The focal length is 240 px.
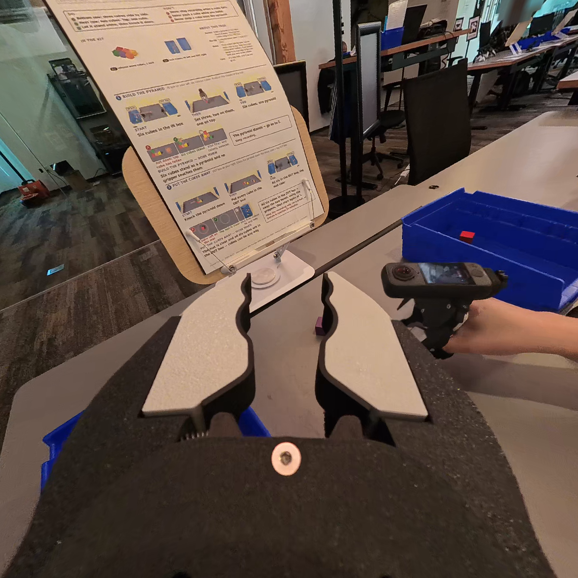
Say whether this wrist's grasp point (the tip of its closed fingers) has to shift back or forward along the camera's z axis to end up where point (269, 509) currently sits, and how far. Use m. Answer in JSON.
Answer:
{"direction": "back", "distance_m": 0.102}

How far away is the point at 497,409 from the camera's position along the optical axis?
0.326 meters

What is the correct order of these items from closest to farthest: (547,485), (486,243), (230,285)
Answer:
(230,285)
(547,485)
(486,243)

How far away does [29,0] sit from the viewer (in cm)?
372.0

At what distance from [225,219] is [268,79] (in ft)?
0.866

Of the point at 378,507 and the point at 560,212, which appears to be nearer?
the point at 378,507

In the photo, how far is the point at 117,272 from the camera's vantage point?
2.253m

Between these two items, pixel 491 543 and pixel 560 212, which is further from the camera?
pixel 560 212

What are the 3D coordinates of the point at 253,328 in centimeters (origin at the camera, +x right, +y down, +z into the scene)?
(-7.3, 8.3, 50.4)

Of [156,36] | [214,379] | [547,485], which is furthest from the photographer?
[156,36]

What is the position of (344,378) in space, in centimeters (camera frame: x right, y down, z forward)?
(1.6, 2.6, 7.1)

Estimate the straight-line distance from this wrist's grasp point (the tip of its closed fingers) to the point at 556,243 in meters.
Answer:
0.630

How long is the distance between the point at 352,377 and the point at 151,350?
6.3 cm

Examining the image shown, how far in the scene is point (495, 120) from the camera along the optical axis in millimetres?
3561

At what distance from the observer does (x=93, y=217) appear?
364.8 cm

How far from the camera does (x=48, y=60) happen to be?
4.111 meters

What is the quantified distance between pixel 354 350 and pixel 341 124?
2230 mm

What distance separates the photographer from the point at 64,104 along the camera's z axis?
4.478 meters

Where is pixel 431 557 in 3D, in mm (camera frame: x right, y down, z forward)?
(23, 42, 38)

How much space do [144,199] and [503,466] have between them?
0.446 m

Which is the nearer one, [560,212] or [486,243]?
[560,212]

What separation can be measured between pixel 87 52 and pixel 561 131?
1733mm

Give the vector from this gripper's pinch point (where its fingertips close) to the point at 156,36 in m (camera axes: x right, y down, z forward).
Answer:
(-0.200, -0.376, 0.224)

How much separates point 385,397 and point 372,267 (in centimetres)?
55.6

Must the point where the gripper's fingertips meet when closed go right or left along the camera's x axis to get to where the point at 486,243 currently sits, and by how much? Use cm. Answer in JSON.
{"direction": "right", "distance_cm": 47.1}

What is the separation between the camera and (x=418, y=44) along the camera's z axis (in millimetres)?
1882

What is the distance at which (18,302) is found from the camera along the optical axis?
219.1cm
